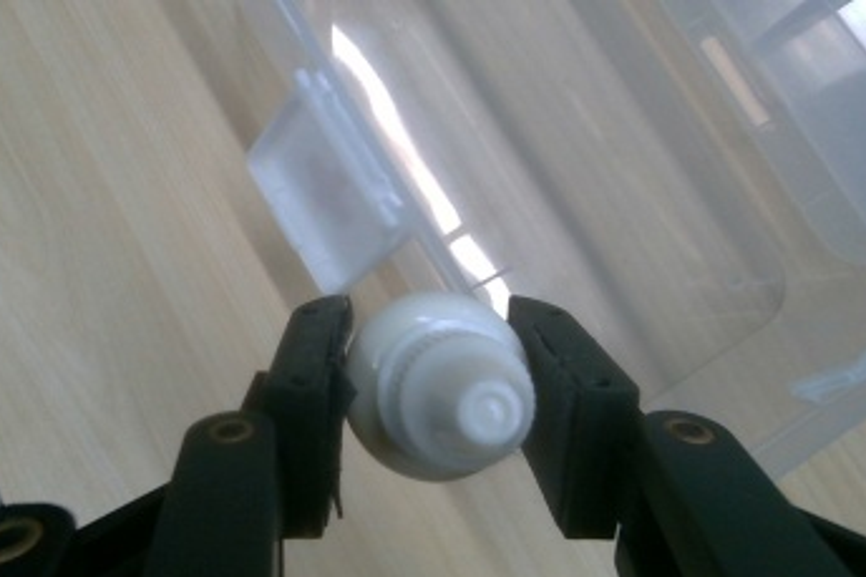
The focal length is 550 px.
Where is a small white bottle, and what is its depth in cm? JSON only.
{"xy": [444, 389], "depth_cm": 7.4}
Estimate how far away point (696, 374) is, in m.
0.275
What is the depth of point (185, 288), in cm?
26.7
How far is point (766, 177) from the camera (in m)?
0.289
